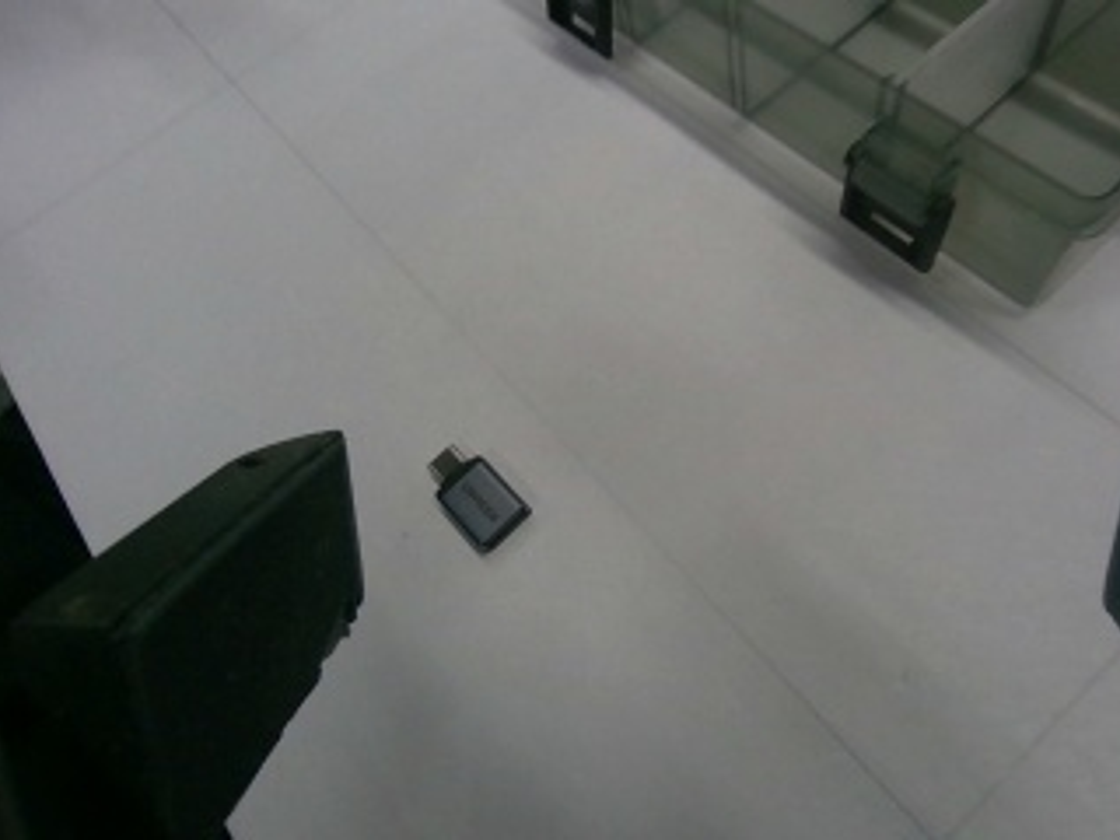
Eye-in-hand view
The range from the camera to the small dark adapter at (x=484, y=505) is 176 mm.
